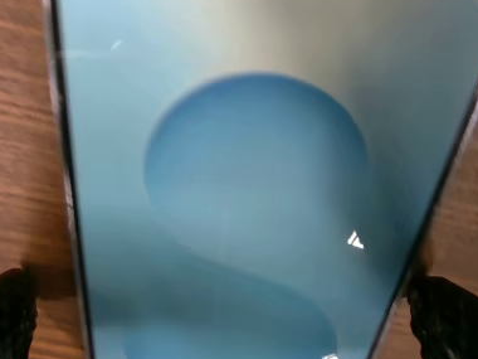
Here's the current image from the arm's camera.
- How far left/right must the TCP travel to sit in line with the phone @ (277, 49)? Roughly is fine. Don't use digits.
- Nine millimetres right.
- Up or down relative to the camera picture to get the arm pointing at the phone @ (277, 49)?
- Up.
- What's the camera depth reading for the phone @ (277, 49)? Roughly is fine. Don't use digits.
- Seventy-one millimetres.
